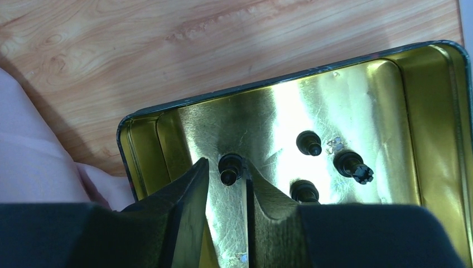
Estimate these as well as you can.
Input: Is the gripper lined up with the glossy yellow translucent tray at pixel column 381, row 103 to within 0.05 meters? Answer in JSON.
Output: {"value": false}
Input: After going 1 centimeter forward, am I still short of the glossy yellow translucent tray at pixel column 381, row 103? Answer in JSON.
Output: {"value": true}
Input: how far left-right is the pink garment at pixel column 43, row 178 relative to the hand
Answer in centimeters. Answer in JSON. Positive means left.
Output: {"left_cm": 11.9}
